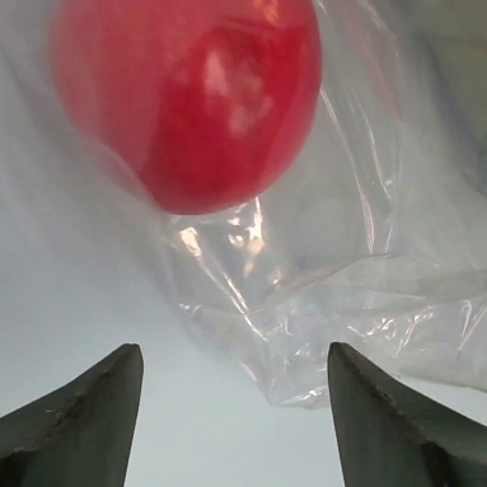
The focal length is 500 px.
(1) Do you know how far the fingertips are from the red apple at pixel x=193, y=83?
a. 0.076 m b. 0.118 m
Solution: a
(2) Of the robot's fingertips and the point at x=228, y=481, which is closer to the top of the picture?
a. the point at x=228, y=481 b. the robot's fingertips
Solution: b
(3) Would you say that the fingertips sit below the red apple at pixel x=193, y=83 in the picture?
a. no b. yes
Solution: b
